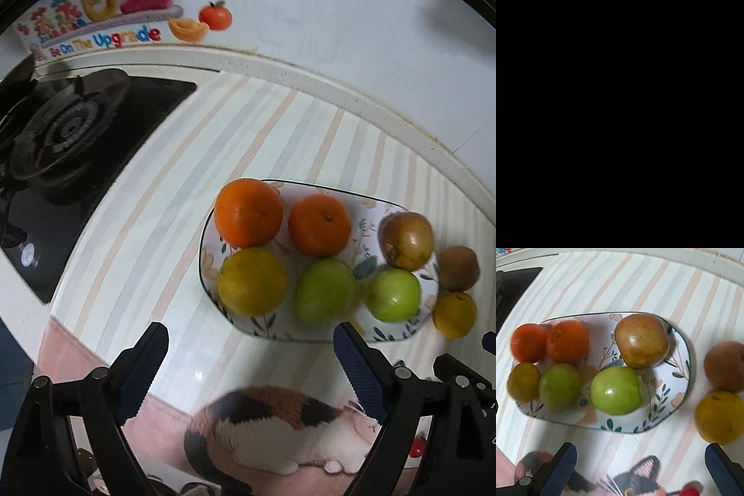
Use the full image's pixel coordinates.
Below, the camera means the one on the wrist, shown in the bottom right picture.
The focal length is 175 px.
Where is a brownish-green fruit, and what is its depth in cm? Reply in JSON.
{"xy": [641, 341], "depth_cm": 16.8}
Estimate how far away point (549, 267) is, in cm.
30.0
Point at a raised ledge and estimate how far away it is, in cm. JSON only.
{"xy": [698, 253], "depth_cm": 21.1}
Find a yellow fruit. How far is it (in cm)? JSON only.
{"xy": [722, 417], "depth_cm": 15.5}
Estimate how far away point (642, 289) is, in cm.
25.1
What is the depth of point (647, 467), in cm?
21.2
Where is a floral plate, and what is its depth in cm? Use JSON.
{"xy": [686, 363], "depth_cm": 19.6}
